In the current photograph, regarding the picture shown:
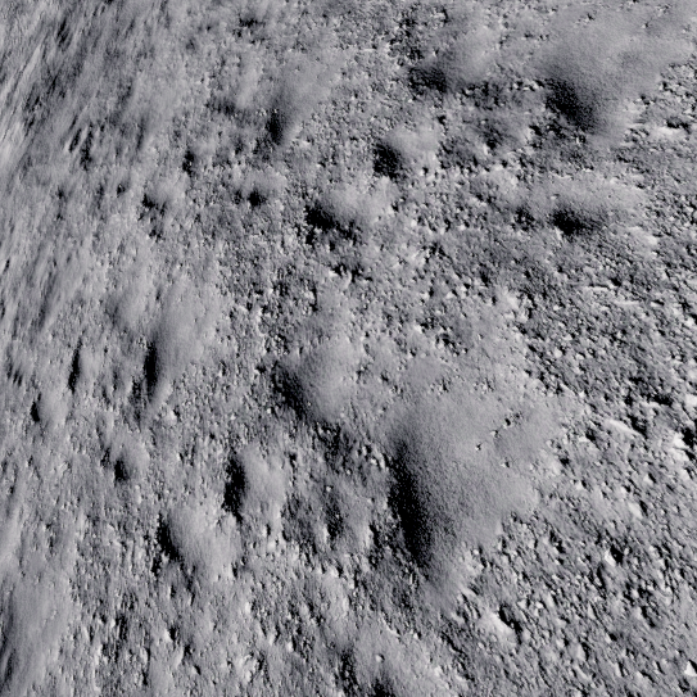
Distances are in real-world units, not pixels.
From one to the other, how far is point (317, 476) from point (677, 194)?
383cm

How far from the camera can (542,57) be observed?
4.37 metres

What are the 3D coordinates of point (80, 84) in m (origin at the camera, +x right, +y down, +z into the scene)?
(-7.87, -7.74, 11.80)

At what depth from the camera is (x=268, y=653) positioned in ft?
11.7

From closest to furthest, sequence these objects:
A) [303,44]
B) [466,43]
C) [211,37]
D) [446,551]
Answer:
[446,551]
[466,43]
[303,44]
[211,37]

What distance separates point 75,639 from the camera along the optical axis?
4.65m

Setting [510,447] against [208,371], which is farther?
[208,371]

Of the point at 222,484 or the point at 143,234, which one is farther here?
the point at 143,234

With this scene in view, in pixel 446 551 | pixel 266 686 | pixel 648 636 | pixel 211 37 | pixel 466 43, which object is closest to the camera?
pixel 648 636

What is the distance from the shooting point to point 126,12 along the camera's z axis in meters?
12.0

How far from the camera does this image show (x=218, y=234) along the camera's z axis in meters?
6.01

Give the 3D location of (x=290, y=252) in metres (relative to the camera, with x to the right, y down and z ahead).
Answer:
(-0.73, -1.21, 5.15)

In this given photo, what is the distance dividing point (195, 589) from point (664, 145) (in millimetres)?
5901

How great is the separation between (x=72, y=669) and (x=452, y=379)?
5262mm

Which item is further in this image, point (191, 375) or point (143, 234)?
point (143, 234)

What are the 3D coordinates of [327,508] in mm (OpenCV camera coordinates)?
(-193, 1466, 3757)

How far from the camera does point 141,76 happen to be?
381 inches

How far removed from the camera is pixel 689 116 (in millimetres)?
3467

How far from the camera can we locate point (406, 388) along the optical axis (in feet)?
12.5

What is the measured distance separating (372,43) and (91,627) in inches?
326

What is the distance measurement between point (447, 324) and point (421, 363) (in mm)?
439

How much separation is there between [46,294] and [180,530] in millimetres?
6406

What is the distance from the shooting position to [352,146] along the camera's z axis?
17.3 ft
